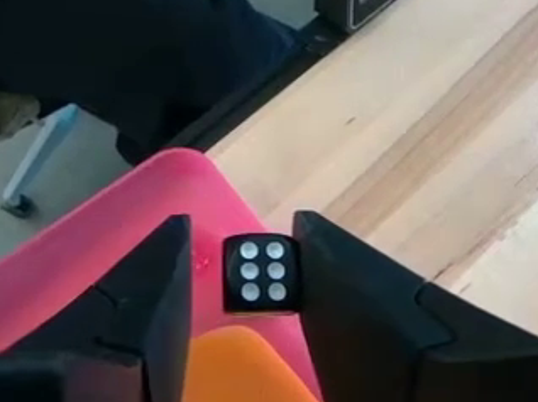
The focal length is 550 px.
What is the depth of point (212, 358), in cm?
12.4
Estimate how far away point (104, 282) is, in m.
0.07
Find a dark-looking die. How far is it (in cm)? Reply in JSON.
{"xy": [263, 272], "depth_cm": 9.9}
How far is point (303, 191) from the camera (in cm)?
30.4
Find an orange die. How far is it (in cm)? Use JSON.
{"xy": [237, 391], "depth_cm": 11.9}
